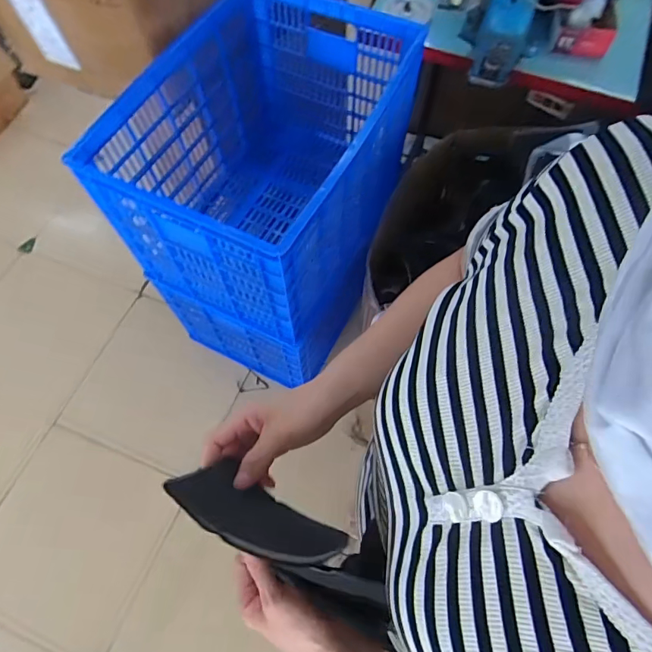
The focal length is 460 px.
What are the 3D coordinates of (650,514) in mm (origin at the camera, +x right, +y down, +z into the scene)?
(56, 32, 79)

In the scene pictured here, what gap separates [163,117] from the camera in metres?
0.994

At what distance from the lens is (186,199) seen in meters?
1.195

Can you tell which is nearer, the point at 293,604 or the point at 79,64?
the point at 293,604

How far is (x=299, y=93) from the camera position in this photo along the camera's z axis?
1.271 m

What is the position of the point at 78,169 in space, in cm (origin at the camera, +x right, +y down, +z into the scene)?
(-44.4, -28.1, 82.2)

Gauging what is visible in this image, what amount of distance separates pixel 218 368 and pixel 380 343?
3.883ft

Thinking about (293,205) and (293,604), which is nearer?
(293,604)

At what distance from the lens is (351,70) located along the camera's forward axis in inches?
46.33

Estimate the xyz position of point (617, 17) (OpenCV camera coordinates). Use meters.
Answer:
(0.717, -0.758, 1.128)

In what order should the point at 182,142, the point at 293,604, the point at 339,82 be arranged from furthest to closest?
the point at 339,82 > the point at 182,142 > the point at 293,604

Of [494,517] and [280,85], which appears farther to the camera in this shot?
[280,85]

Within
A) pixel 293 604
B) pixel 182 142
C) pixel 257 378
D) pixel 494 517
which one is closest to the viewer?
pixel 494 517

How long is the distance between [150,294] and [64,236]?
17.37 inches

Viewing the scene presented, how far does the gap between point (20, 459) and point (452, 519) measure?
166.6 centimetres

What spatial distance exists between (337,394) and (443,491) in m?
0.186

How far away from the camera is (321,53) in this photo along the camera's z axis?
3.774 feet

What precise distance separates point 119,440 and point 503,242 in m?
1.436

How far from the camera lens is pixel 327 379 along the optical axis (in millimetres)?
435

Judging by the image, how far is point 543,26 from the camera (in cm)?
103.9

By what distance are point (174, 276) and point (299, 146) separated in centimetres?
61.1

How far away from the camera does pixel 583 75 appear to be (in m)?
1.082

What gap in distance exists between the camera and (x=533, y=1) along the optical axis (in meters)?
0.998
